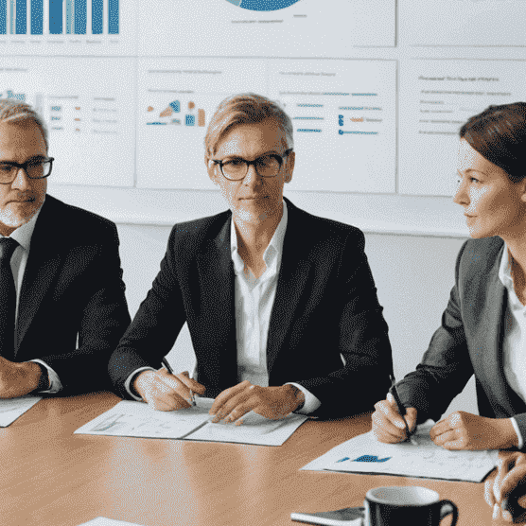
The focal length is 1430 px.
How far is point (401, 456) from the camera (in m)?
2.328
